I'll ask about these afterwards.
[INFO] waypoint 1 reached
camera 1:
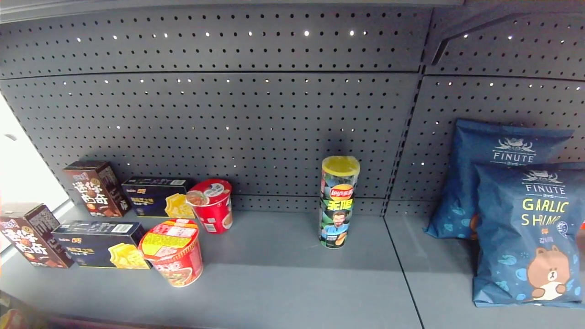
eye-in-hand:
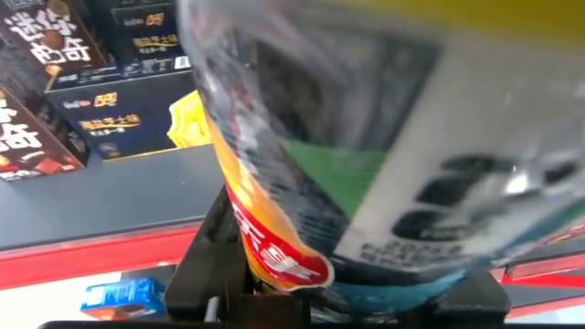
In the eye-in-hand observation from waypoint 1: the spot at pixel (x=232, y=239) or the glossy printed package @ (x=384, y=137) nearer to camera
glossy printed package @ (x=384, y=137)

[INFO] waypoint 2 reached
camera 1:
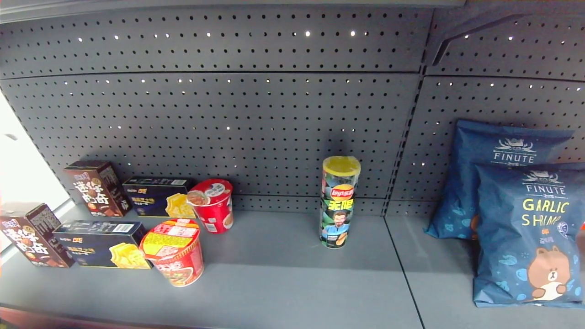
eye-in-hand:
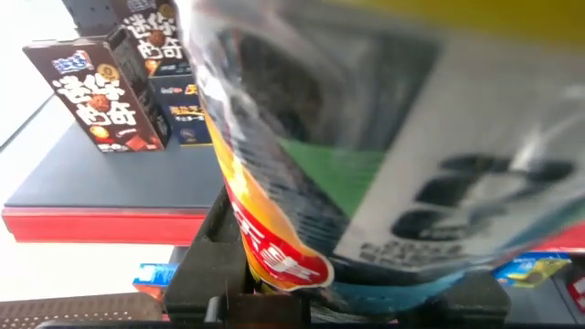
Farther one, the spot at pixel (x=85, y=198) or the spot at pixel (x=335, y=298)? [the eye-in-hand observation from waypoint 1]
spot at pixel (x=85, y=198)

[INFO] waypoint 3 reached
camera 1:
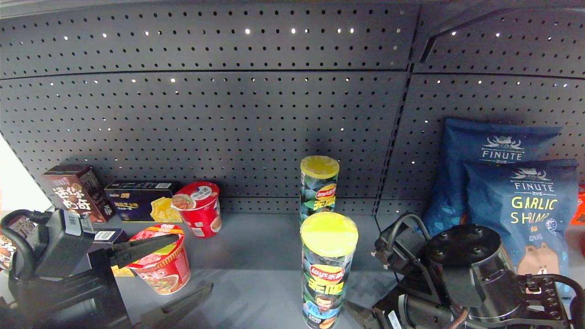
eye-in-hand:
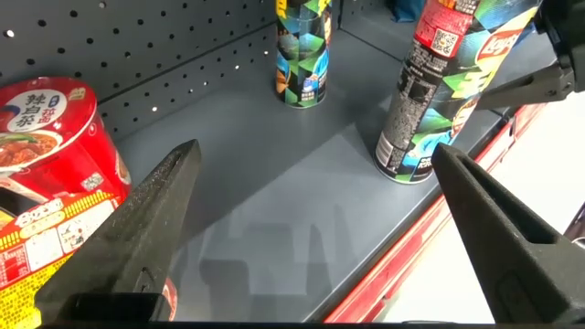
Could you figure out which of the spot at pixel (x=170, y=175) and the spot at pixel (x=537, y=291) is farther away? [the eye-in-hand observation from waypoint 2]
spot at pixel (x=537, y=291)

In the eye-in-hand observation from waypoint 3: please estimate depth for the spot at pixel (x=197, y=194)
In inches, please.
12.1

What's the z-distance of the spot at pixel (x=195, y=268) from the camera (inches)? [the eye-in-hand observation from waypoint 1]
2.9

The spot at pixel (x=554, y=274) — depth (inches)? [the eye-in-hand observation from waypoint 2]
25.8

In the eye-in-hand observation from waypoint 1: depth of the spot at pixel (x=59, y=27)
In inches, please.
14.1

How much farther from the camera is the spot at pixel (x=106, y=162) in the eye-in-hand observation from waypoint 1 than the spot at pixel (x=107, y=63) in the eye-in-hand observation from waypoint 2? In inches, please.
2.1

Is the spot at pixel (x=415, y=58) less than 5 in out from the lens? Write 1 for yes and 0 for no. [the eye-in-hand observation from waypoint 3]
0

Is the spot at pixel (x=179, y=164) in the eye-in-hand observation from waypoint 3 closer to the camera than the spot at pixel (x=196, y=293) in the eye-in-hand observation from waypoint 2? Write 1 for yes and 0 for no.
0

